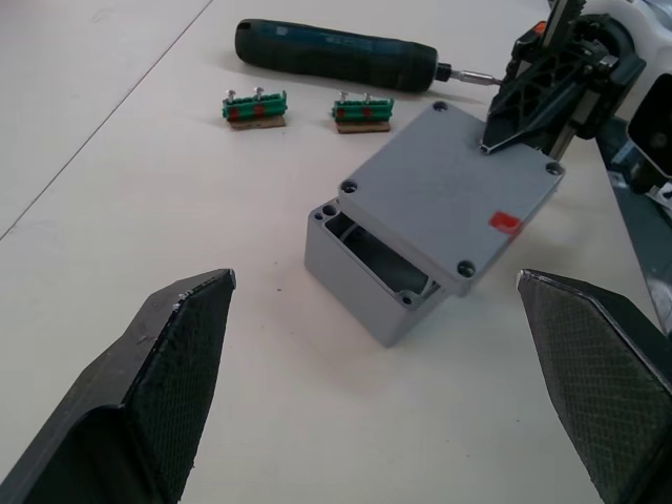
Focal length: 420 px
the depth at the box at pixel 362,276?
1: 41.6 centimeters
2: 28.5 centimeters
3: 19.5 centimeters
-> 3: 19.5 centimeters
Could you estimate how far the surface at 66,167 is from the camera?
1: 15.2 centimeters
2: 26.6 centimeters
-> 2: 26.6 centimeters
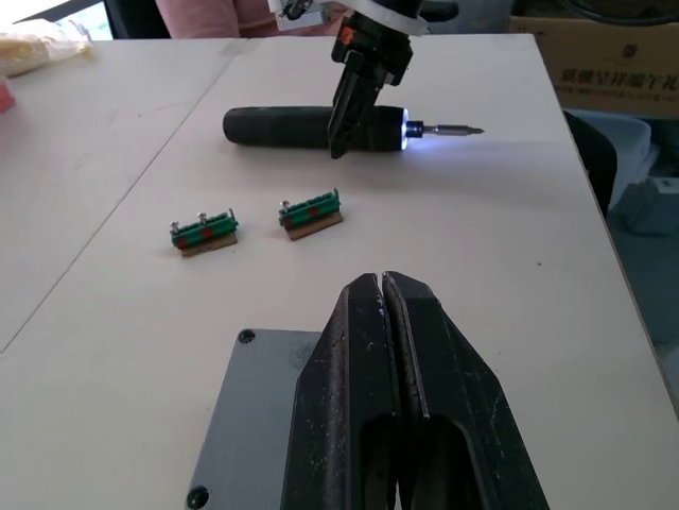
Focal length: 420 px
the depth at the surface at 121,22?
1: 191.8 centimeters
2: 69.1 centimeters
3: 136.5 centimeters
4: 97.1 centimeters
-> 4: 97.1 centimeters
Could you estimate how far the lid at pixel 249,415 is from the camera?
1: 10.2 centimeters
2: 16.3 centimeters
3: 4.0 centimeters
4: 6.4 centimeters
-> 2: 16.3 centimeters
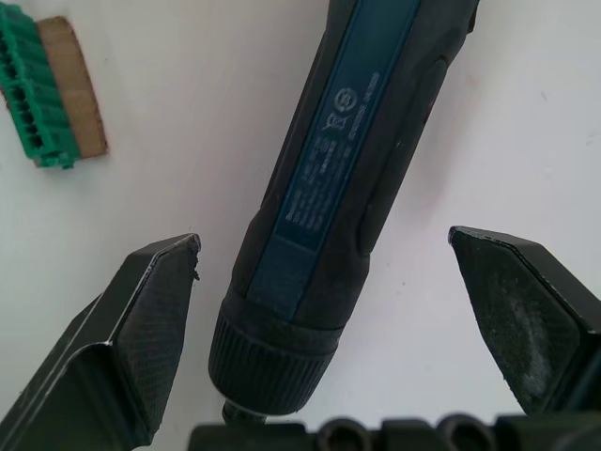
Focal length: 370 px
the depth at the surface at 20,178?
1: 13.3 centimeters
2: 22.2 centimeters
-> 1: 13.3 centimeters
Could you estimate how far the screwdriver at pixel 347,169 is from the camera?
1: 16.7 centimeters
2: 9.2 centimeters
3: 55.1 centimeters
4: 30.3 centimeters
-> 2: 9.2 centimeters
